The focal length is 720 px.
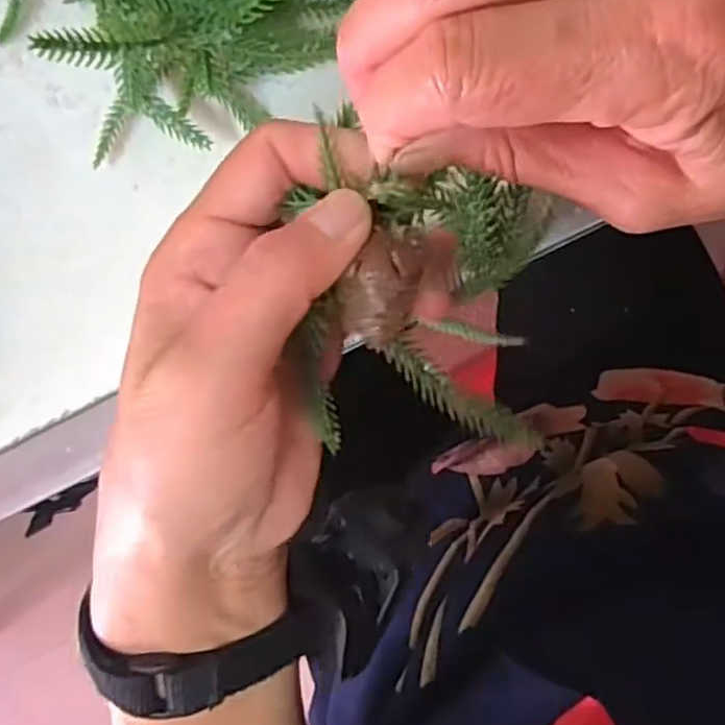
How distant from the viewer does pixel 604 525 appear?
290mm

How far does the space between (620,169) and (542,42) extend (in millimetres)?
40

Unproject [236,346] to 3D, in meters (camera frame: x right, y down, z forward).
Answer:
(-0.029, -0.004, 0.168)

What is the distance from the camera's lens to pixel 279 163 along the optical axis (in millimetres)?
189

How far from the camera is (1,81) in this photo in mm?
325

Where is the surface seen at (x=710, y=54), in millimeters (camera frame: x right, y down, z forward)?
(58, -51, 112)

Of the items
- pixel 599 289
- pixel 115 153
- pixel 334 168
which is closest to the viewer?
pixel 334 168

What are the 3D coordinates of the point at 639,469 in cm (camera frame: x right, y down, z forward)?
(12.0, 4.5, 30.7)

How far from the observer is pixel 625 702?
0.745 ft

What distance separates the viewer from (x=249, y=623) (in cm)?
21.9

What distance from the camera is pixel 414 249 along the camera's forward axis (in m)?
0.180

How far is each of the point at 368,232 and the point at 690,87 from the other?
0.080 meters

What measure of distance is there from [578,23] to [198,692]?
0.201 m

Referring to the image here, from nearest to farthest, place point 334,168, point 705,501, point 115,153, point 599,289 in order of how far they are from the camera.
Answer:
point 334,168, point 705,501, point 115,153, point 599,289

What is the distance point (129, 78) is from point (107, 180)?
0.069 m

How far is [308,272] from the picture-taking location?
6.58 inches

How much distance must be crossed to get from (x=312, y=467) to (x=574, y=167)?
11.6 cm

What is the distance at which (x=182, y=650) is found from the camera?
0.210 m

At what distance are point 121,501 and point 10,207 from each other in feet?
0.686

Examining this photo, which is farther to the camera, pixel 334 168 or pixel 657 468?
pixel 657 468

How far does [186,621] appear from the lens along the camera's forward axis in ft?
0.670

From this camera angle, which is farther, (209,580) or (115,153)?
(115,153)
